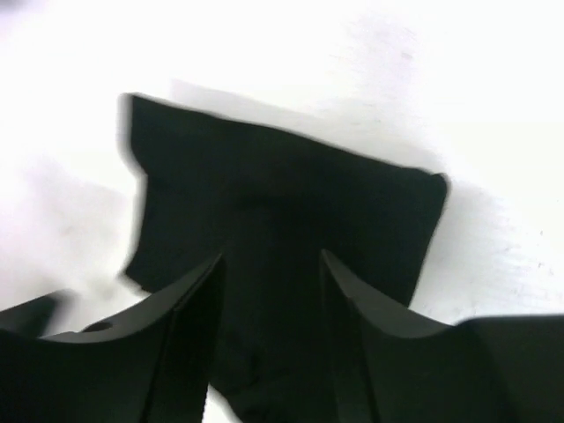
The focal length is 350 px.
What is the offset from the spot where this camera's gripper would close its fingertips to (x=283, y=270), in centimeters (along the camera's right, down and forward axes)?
(0.5, 1.4, 5.4)

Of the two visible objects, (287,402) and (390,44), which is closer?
(390,44)

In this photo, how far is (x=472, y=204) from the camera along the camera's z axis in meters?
0.171

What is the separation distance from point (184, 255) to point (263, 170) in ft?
0.313

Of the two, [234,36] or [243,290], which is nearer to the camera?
[243,290]

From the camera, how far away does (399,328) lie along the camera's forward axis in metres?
0.070

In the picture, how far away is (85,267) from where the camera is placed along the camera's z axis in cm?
36.5

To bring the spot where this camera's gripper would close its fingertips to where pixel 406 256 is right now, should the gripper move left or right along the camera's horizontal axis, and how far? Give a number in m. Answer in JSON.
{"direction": "right", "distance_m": 0.067}

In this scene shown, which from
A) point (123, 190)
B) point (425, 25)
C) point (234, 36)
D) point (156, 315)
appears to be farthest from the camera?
point (123, 190)

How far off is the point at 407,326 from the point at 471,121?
0.444 ft

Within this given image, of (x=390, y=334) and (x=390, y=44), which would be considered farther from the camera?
(x=390, y=44)

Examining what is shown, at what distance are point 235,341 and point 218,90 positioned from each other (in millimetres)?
172

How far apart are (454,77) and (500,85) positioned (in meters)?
0.021

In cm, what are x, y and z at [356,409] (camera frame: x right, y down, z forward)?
(1.7, 4.5, 8.0)

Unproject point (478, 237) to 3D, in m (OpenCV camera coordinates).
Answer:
(0.097, 0.011, 0.171)

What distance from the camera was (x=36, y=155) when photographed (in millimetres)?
397

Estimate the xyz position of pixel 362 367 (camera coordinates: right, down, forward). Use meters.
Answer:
(0.016, 0.032, 0.071)

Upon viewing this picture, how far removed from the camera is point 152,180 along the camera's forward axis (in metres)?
0.249

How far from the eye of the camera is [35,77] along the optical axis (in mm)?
380

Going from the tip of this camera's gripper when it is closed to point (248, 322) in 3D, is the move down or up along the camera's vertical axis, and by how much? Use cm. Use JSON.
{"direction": "down", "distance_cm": 4.7}

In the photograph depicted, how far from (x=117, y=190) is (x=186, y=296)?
10.33 inches

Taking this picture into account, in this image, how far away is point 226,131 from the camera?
0.693 feet

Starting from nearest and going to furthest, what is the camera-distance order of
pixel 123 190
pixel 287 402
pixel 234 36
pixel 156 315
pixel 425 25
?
pixel 156 315, pixel 425 25, pixel 287 402, pixel 234 36, pixel 123 190

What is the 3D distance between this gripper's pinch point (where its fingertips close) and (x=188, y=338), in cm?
6.1

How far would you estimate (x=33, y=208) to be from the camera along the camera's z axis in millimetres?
414

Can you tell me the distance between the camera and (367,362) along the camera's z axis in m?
0.067

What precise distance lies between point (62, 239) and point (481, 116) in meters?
0.415
